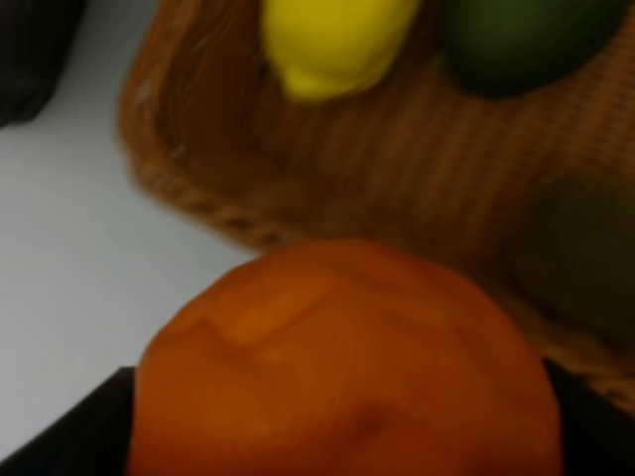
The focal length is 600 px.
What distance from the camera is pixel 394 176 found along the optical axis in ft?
0.939

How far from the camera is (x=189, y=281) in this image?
0.284 meters

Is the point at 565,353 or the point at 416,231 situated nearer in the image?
the point at 565,353

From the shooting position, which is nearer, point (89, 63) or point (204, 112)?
point (204, 112)

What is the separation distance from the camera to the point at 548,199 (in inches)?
10.87

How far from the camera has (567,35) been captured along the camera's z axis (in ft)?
0.819

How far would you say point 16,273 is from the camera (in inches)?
11.11

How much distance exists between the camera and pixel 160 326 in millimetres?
282

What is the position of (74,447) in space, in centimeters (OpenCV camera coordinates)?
(-3.9, 3.3, 9.8)

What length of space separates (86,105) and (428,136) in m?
0.163

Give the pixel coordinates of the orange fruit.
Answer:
(342, 366)

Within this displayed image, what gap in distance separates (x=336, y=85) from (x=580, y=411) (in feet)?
0.601

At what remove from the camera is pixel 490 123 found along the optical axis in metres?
0.288

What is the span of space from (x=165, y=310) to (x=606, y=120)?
0.756ft

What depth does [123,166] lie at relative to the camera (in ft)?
0.936

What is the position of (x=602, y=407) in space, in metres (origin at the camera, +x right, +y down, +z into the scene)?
(0.047, 0.027, 0.099)

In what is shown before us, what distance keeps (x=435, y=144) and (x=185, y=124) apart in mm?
119

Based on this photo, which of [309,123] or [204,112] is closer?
[204,112]
